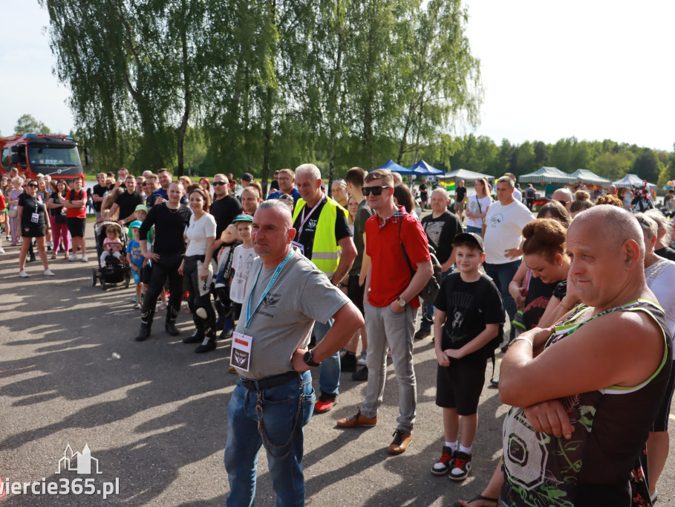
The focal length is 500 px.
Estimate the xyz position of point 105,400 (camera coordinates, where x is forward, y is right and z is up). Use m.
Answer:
(4.83, -2.24, -1.42)

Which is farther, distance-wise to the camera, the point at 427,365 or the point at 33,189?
the point at 33,189

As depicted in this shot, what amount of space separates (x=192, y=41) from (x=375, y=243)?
2141 cm

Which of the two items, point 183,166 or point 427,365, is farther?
point 183,166

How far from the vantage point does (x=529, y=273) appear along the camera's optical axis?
4.02 m

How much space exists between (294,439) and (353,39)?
87.3ft

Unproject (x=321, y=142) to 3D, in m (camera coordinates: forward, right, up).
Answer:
(26.11, -0.85, 5.80)

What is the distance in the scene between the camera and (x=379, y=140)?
2931 centimetres

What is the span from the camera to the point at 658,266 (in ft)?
10.0

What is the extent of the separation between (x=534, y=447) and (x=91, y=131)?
25432 millimetres

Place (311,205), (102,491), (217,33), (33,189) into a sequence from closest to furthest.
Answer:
(102,491)
(311,205)
(33,189)
(217,33)

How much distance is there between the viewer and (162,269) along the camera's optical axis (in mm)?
6744

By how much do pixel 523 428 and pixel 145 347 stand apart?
19.0ft

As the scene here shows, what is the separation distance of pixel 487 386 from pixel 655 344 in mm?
4087

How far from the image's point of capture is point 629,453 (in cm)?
145

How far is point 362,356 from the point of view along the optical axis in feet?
19.1

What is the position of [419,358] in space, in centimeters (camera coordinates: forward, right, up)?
(616, 102, -129)

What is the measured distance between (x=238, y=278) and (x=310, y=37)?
21918mm

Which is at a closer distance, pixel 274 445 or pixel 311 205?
pixel 274 445

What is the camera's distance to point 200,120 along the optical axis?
23.5m

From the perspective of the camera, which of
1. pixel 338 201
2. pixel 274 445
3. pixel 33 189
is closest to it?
pixel 274 445

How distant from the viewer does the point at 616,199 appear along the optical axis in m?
4.78

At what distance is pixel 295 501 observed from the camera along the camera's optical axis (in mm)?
2576
